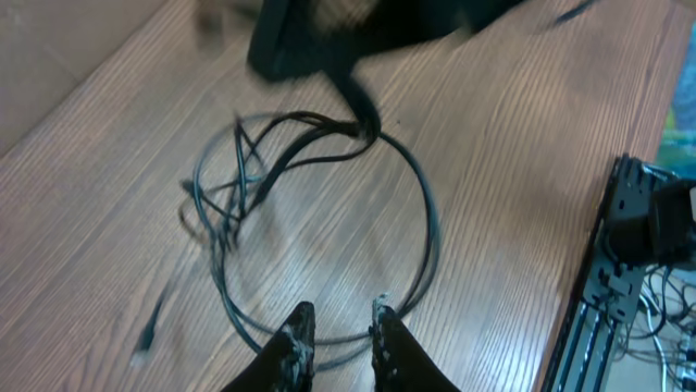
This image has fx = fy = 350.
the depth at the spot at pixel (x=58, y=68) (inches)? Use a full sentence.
The spot at pixel (x=58, y=68) has a depth from the camera of 18.4 in.

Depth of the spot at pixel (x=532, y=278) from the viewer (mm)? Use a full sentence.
From the viewpoint of this photo, the spot at pixel (x=532, y=278) is 478 mm away.

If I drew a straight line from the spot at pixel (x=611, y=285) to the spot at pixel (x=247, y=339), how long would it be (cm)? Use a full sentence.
The actual distance between the spot at pixel (x=611, y=285) and the spot at pixel (x=247, y=339) is close to 46.1 cm.

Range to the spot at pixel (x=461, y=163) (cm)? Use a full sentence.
The spot at pixel (x=461, y=163) is at a depth of 52.2 cm.

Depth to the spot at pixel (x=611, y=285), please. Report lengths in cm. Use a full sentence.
The distance between the lens and the spot at pixel (x=611, y=285) is 44.7 cm.

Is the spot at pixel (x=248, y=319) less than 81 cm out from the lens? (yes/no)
yes

